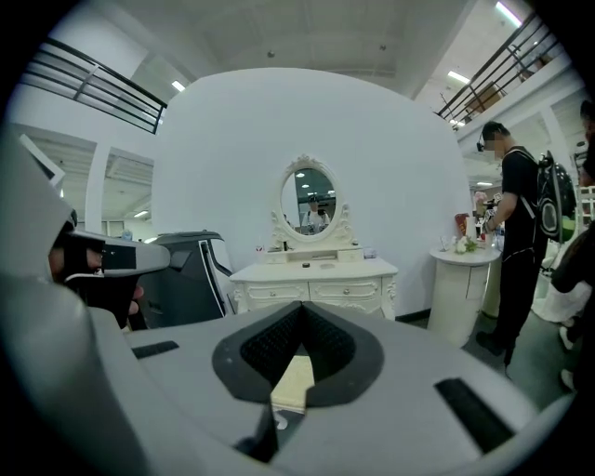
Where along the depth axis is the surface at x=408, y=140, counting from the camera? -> about 925 mm
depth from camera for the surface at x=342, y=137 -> about 1006 mm
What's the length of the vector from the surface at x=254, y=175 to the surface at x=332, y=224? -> about 759 mm
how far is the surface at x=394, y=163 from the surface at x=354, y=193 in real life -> about 460 mm
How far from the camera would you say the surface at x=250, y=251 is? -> about 1134 mm
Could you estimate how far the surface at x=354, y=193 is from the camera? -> about 1035 mm
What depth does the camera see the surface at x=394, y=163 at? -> about 968 mm
